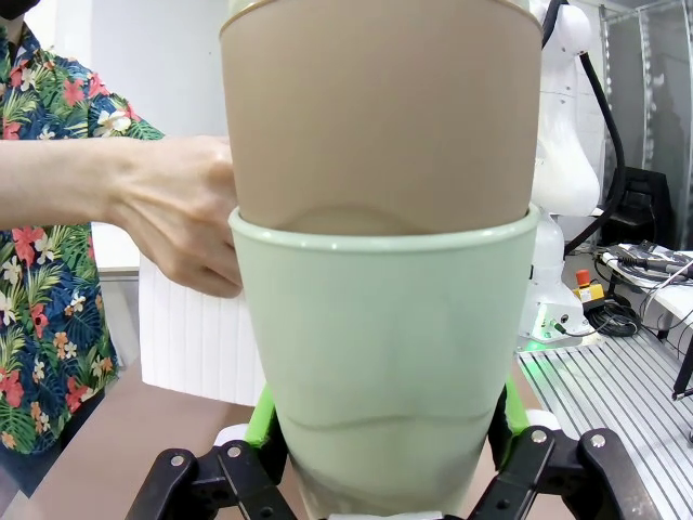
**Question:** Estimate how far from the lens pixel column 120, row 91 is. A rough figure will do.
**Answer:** About 1.7 meters

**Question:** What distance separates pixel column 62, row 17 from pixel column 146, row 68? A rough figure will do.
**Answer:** About 0.7 meters

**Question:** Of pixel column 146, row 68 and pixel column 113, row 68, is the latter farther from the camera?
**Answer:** Nope

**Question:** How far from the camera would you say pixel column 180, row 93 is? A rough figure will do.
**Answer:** About 2.5 meters

